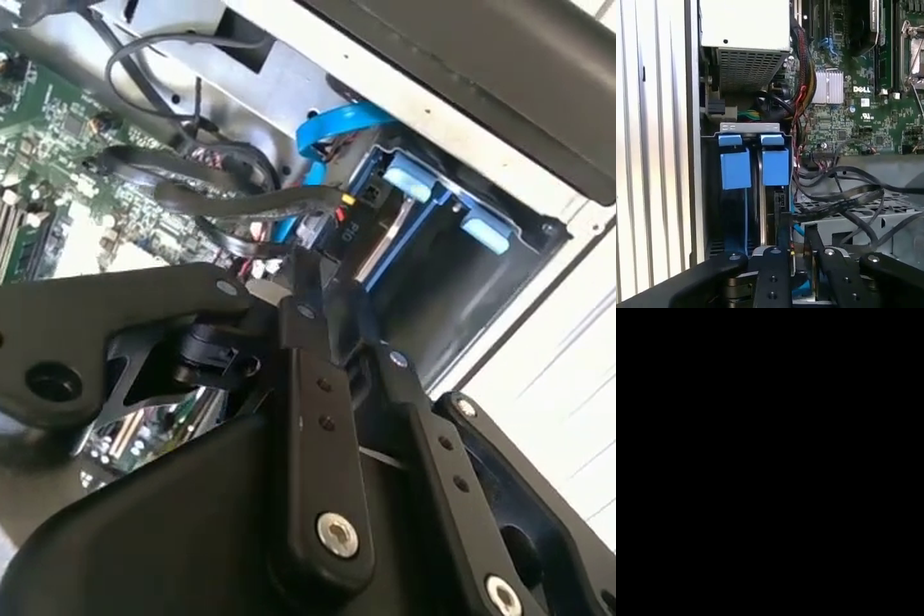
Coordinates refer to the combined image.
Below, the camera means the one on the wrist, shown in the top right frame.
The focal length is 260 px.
The z-distance from the camera to the disk at 774,168 is 19.1 cm.
Measured from the camera, pixel 655,277 is 32.1 cm away.
Pixel 822,13 lies at roughly 33.3 cm from the camera.
The estimated depth of pixel 663,102 from the camera is 32.2 cm.
The distance between the lens and pixel 658,114 is 32.1 cm.
The direct distance between the disk at 774,168 and pixel 655,277 works out to 24.6 cm.
The real-world distance between pixel 863,16 and pixel 663,102 is approximately 26.2 cm.
